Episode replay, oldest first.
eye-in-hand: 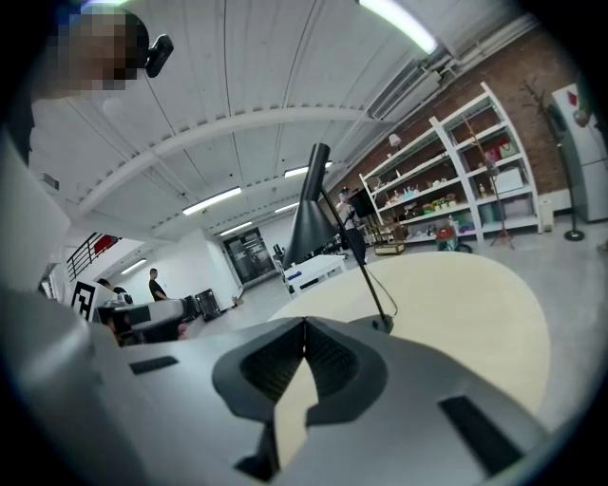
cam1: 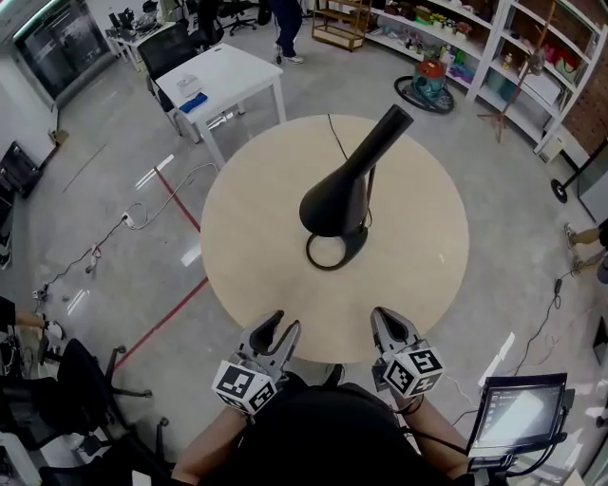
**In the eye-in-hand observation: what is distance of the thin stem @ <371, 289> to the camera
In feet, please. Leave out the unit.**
1.1

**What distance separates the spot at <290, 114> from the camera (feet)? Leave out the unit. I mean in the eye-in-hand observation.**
5.1

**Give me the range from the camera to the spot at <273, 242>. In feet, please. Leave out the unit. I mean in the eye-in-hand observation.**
15.4

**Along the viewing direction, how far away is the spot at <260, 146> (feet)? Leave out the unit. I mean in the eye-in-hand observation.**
7.0

